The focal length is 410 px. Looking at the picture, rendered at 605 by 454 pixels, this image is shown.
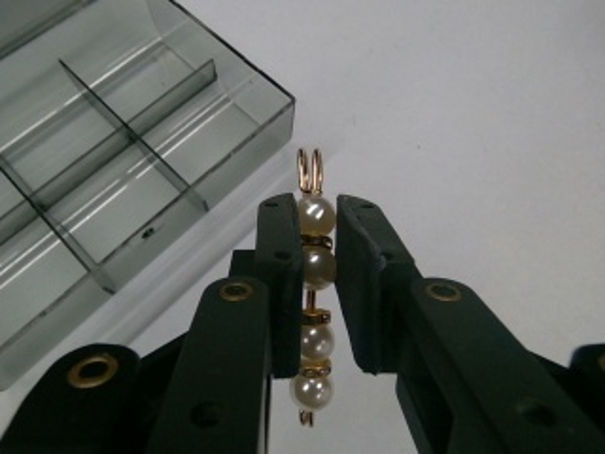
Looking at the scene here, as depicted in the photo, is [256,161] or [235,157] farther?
[256,161]

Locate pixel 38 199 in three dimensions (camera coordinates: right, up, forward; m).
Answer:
(-0.137, 0.014, 0.206)

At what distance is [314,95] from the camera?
0.244 meters

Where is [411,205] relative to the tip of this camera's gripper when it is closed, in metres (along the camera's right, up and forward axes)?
(0.052, 0.014, 0.111)

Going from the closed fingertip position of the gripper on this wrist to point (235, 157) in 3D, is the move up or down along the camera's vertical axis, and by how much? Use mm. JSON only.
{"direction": "up", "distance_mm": 34}

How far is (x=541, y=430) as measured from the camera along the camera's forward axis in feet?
0.159

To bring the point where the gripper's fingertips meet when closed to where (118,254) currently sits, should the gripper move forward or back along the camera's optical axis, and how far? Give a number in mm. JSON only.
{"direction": "forward", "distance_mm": 52}

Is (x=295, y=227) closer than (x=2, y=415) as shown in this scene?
Yes

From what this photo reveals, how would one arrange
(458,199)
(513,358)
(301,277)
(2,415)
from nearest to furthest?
(513,358) → (301,277) → (2,415) → (458,199)

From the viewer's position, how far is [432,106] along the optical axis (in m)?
0.246

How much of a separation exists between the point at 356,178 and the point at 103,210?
0.446 ft

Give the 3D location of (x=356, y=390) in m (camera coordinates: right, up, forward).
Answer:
(0.025, -0.076, 0.191)

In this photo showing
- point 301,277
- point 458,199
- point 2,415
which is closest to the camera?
point 301,277

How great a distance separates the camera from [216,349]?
61 millimetres

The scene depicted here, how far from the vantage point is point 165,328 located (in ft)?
0.640

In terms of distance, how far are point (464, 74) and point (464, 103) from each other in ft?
0.071

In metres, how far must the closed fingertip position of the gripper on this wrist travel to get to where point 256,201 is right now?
0.112

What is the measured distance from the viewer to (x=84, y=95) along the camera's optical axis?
231 millimetres

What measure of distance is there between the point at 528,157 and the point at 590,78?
0.078m

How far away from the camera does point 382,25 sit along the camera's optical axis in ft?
0.873

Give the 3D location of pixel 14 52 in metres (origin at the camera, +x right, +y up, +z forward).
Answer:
(-0.145, 0.088, 0.199)

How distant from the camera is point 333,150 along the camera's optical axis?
231mm

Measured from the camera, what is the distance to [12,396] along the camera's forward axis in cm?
18.1

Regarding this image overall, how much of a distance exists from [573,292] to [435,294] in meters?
0.181

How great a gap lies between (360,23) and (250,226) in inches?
6.11

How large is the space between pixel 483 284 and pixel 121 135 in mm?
210

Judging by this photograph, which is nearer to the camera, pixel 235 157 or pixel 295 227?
pixel 295 227
